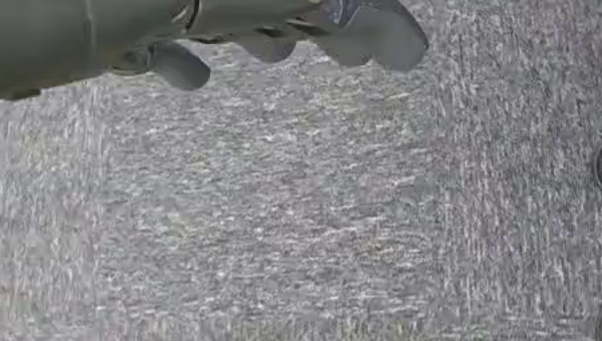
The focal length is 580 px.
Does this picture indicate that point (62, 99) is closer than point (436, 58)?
No

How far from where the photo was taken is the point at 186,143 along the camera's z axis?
733mm

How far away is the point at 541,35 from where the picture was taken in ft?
1.924

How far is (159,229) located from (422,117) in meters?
0.344

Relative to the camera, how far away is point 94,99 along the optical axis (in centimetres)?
82.6

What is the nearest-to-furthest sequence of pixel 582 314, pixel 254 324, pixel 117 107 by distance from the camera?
pixel 582 314, pixel 254 324, pixel 117 107

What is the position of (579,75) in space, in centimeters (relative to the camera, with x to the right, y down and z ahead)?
(26.7, -9.1, 55.9)

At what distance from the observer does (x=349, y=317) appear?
577mm

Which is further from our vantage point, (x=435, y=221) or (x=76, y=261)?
(x=76, y=261)

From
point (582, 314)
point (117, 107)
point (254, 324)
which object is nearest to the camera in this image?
point (582, 314)

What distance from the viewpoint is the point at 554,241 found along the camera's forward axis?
0.522 m

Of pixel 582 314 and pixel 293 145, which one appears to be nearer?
pixel 582 314

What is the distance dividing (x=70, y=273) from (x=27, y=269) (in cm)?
8.2

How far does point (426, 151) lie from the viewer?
0.599 m

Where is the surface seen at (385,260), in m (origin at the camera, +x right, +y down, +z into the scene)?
(0.086, 0.092, 0.581)

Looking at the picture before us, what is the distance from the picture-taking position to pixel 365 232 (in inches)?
23.58

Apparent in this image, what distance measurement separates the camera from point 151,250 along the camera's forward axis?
705 millimetres

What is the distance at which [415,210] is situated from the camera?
584 mm

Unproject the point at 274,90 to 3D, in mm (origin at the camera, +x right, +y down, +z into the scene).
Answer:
(-32, -96, 701)

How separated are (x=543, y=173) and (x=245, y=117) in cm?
34.6

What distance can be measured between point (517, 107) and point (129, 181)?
482 mm

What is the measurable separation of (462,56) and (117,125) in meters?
0.462

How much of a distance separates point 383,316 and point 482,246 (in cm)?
11.8
